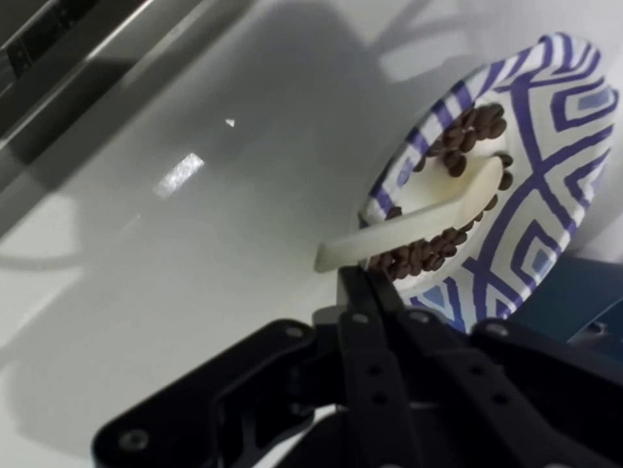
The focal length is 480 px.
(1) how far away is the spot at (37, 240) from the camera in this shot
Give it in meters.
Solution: Roughly 0.168 m
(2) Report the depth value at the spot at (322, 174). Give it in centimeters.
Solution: Roughly 21.7 cm
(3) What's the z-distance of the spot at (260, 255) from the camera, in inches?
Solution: Roughly 8.8 in
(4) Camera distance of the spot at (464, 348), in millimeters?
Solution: Roughly 112 mm
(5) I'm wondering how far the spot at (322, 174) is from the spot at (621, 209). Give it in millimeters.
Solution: Roughly 282 mm
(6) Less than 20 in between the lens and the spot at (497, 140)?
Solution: Yes
